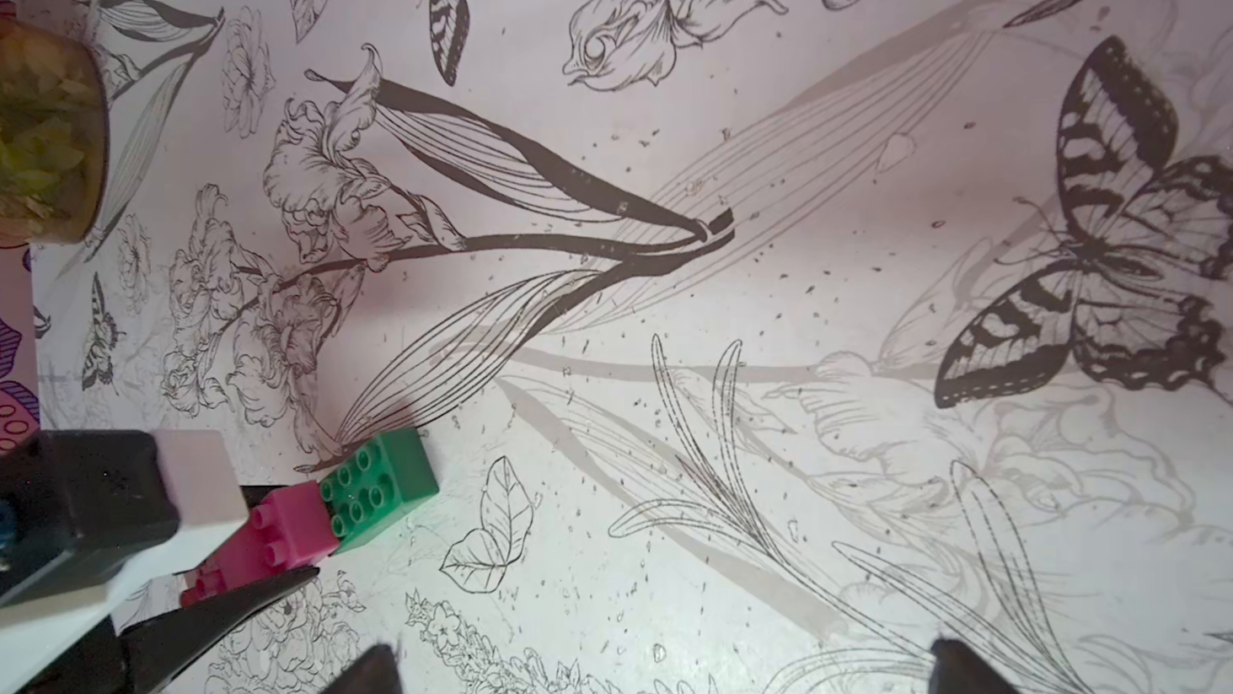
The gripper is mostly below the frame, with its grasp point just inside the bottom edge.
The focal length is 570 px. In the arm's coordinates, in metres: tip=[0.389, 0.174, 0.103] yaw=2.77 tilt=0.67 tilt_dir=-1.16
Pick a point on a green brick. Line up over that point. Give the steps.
Green brick: at (382, 481)
Where the gripper would land: (812, 527)
Offset right in the image: about -0.181 m
Offset up in the image: about -0.003 m
Image right, in the arm's axes = (cos(yaw), sin(yaw)) = (cos(2.77), sin(2.77)) = (-0.932, 0.363)
Image up, in the arm's axes = (-sin(yaw), cos(yaw)) = (-0.363, -0.932)
Move = offset right * image right + offset up * image up = -0.181 * (-0.932, 0.363) + (-0.003) * (-0.363, -0.932) = (0.170, -0.063) m
Target = tip + move = (0.389, 0.174) + (0.170, -0.063) = (0.559, 0.111) m
Distance to move = sqrt(0.170^2 + (-0.063)^2) = 0.181 m
Lined up before moving (within 0.02 m)? 0.181 >= 0.02, so no
